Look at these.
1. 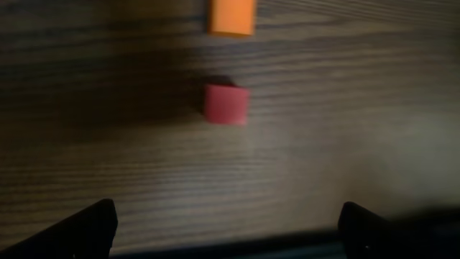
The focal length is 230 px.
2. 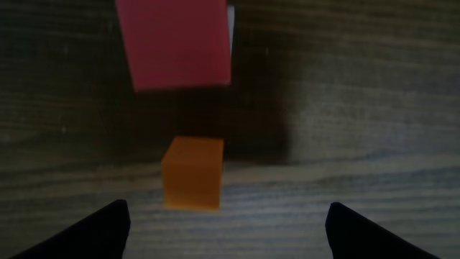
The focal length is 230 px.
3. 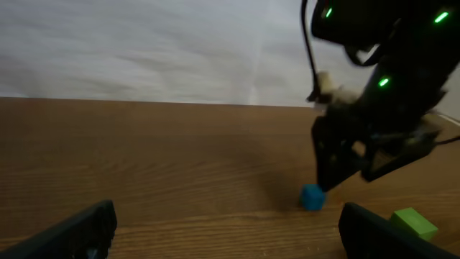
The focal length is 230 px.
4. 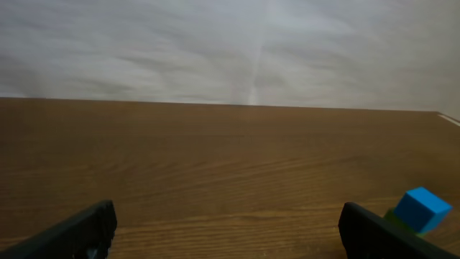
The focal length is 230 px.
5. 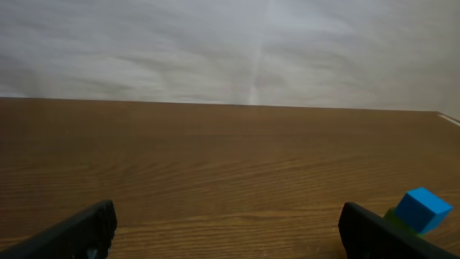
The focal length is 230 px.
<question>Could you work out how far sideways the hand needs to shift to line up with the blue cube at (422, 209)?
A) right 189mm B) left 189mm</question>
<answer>A</answer>
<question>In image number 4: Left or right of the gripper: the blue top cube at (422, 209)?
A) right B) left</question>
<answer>A</answer>
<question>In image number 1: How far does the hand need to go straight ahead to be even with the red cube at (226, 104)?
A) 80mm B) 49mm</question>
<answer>A</answer>
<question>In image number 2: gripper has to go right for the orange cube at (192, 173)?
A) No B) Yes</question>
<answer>A</answer>
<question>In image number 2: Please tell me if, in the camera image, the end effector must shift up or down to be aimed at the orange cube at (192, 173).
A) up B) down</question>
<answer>A</answer>
